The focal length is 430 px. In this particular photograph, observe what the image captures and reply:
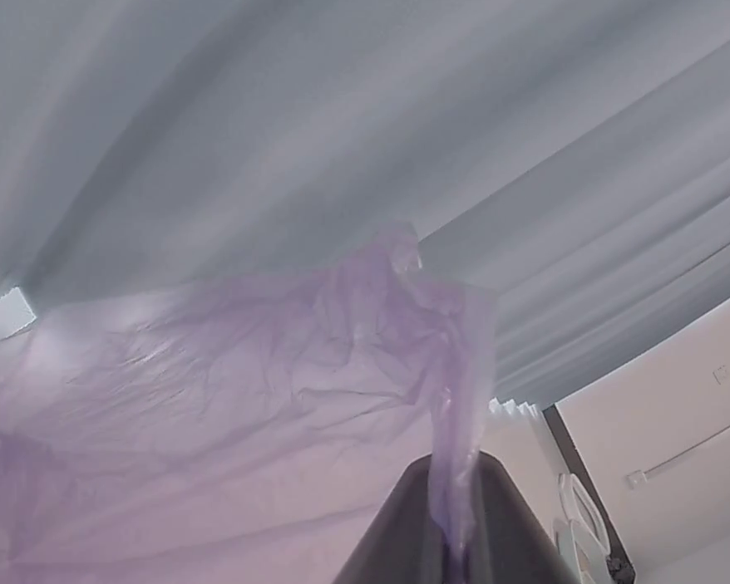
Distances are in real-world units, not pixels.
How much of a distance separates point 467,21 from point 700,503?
2427mm

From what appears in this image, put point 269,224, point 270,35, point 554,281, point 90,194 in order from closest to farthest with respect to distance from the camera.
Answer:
point 270,35, point 90,194, point 269,224, point 554,281

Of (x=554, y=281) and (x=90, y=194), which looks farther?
(x=554, y=281)

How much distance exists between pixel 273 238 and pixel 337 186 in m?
0.109

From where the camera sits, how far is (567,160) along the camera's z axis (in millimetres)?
525

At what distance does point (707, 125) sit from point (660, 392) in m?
1.858

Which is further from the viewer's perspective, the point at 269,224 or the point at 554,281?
the point at 554,281

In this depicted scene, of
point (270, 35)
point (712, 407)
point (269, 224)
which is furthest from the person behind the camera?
point (712, 407)

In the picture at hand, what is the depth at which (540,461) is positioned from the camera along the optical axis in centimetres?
184.5

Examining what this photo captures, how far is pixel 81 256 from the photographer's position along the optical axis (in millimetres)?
448

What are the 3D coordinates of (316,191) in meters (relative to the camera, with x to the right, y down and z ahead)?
(-0.058, -0.115, 0.495)

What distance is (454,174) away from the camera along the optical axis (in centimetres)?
45.6

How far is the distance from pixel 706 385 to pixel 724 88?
6.281 ft

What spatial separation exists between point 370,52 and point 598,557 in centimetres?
205.7

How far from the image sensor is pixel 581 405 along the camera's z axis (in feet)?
6.880

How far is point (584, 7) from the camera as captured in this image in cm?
33.7

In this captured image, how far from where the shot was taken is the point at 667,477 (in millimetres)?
1772

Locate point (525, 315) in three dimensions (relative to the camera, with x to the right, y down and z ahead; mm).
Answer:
(359, 58, 936)

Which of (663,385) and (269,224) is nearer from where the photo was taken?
(269,224)

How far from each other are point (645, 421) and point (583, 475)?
43.7cm

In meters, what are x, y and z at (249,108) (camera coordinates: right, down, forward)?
(-0.101, -0.151, 0.345)

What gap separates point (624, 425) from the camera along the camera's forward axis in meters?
1.948

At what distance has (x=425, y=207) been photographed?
18.94 inches
